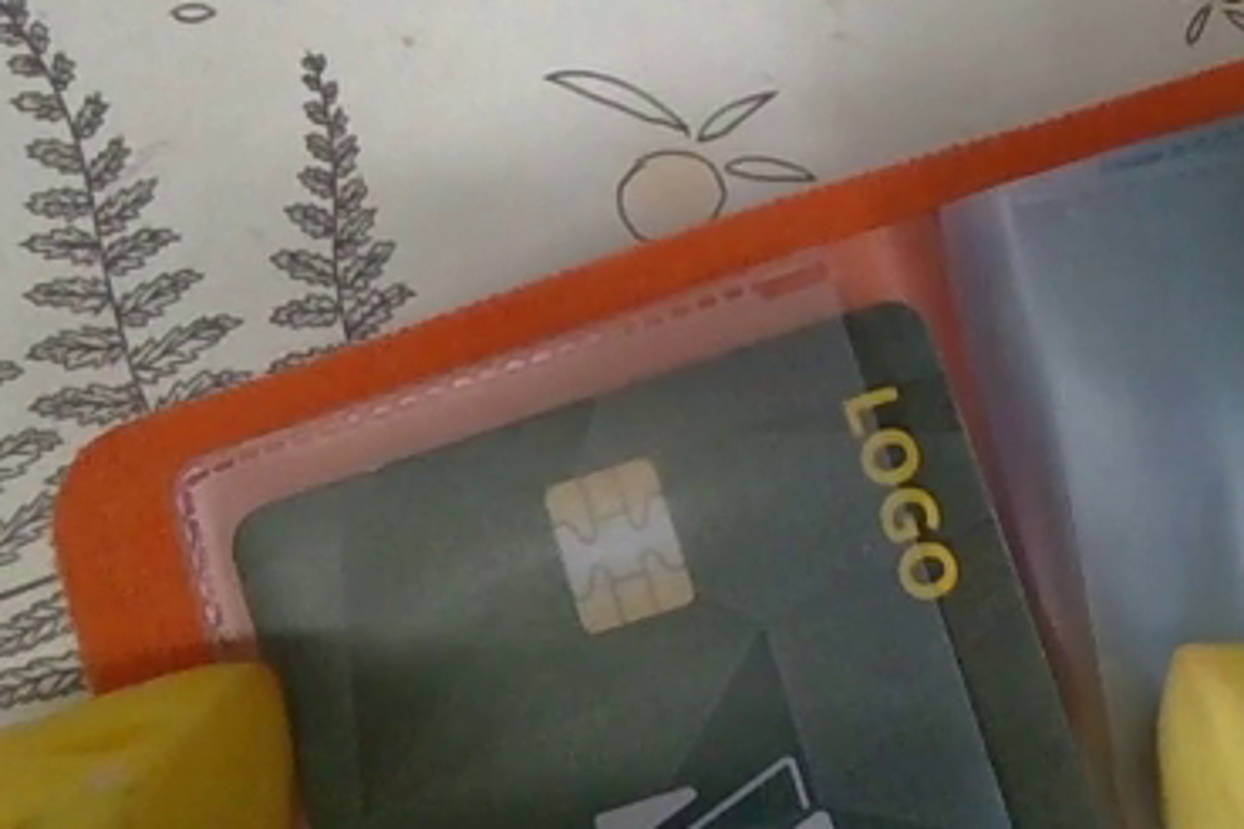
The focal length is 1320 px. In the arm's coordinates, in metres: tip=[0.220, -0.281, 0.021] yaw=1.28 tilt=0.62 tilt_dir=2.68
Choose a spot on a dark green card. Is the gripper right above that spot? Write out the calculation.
Dark green card: pixel (625, 749)
Spot straight below the gripper: (724, 721)
Gap right in the picture: about -0.007 m
Gap up in the picture: about -0.001 m
Picture right, in the arm's axes = (cos(yaw), sin(yaw)) = (cos(1.28), sin(1.28)) = (0.287, 0.958)
Picture up, in the arm's axes = (-sin(yaw), cos(yaw)) = (-0.958, 0.287)
Move = gap right * picture right + gap up * picture up = -0.007 * (0.287, 0.958) + (-0.001) * (-0.958, 0.287) = (-0.001, -0.007) m
New position = tip + move = (0.220, -0.281) + (-0.001, -0.007) = (0.219, -0.288) m
Distance to move = sqrt((-0.001)^2 + (-0.007)^2) = 0.007 m
Lined up (within 0.02 m)? 0.007 < 0.02, so yes
